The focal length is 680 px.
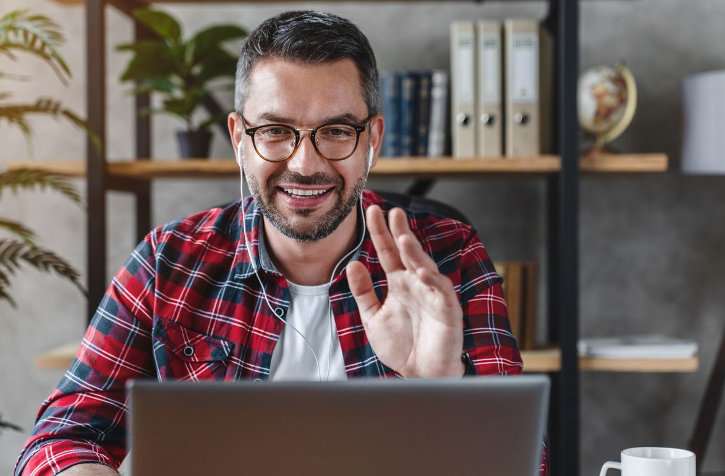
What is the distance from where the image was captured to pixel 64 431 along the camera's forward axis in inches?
40.8

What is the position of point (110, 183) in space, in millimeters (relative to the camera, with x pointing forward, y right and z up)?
(1795, -661, 142)

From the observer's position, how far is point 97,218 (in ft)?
5.71

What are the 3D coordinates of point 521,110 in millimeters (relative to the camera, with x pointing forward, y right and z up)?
(1722, 404, 322)

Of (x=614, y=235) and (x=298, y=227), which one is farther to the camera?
(x=614, y=235)

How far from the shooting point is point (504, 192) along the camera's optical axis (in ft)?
6.92

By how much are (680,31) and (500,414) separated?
189 centimetres

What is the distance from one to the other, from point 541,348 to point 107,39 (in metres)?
1.60

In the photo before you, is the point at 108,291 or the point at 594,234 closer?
the point at 108,291

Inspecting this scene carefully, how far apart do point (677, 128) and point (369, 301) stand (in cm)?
151

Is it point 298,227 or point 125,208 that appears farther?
point 125,208

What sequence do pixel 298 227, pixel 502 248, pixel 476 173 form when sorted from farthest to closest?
pixel 502 248
pixel 476 173
pixel 298 227

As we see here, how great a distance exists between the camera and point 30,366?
2144 millimetres

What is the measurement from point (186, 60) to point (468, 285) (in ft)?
3.37

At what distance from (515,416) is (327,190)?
658mm

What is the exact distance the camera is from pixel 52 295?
2132 millimetres

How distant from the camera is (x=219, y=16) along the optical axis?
83.6 inches

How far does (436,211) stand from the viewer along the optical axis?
1.35 metres

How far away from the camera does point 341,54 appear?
1153mm

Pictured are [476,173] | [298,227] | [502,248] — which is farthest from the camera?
[502,248]

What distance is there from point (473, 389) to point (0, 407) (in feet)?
6.63

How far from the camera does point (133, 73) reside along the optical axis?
1764mm

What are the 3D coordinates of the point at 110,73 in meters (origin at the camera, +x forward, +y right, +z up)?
(2.12, -0.78, 0.51)
